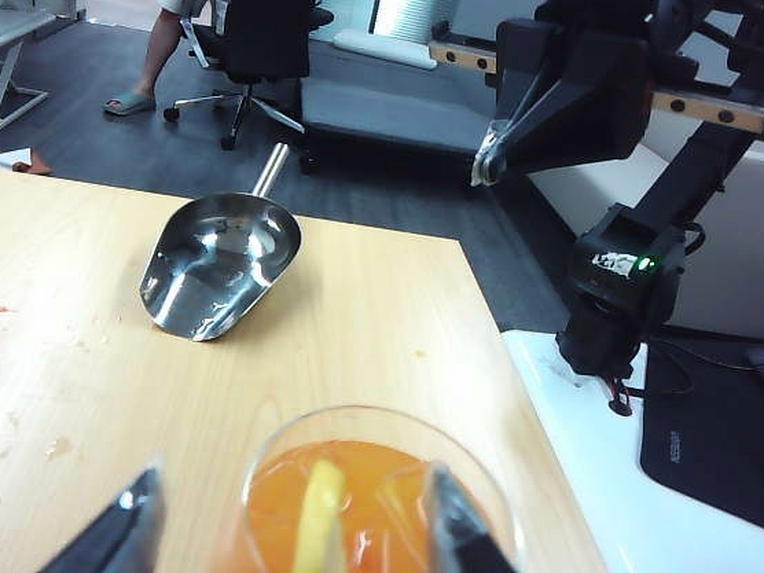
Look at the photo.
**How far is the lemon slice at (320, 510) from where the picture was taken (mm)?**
~146mm

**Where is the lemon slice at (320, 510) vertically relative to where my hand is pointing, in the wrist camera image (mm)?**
46mm down

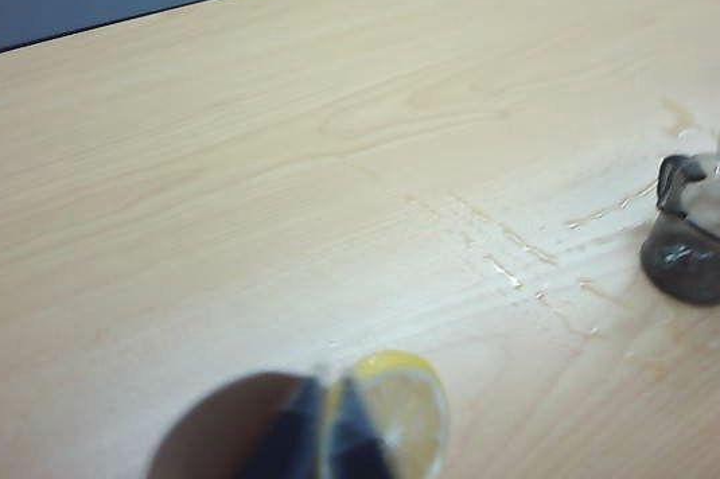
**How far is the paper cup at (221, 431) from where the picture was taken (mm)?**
~204mm

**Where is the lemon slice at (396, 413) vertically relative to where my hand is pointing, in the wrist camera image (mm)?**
84mm down

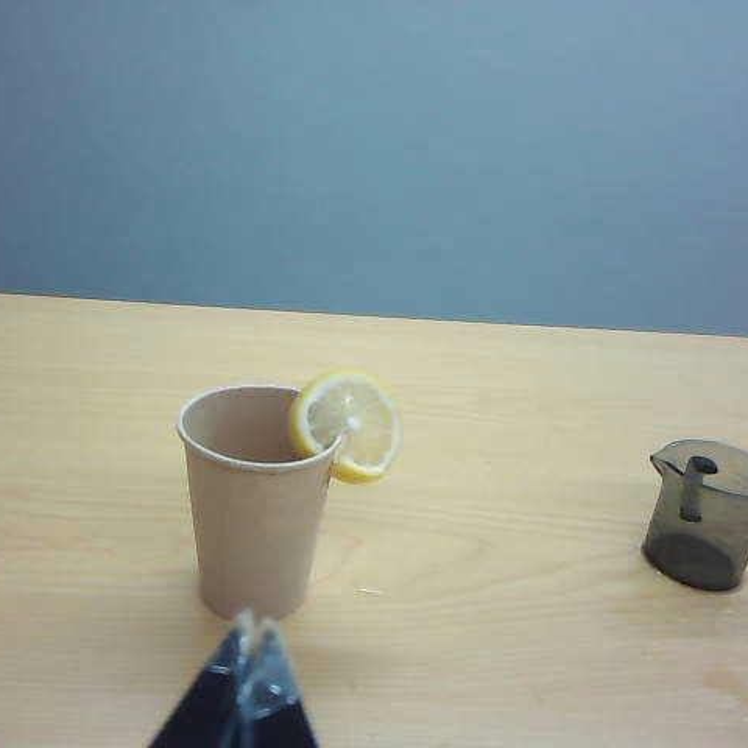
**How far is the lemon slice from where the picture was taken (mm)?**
~313mm

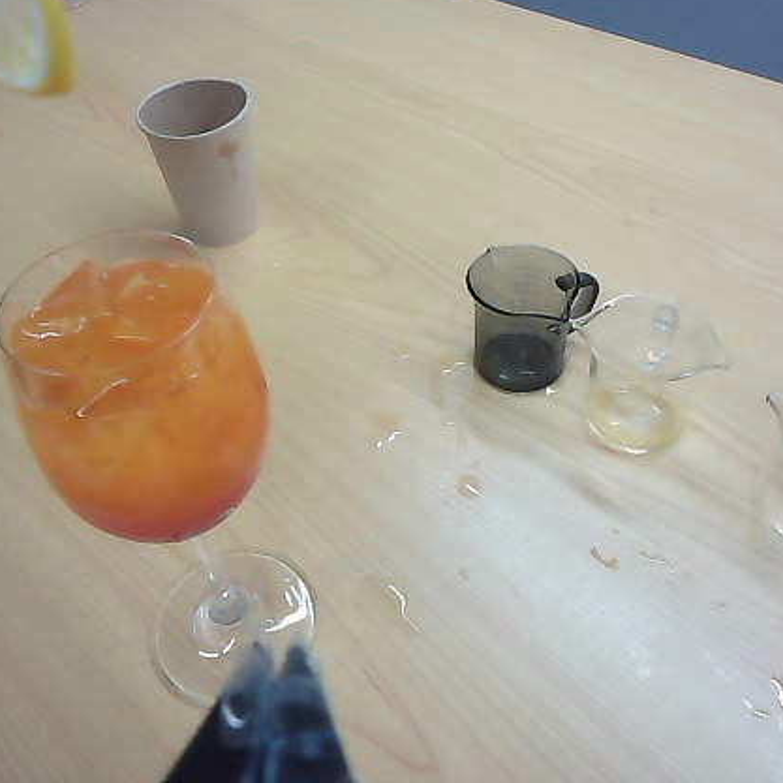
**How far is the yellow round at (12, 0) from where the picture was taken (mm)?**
~208mm

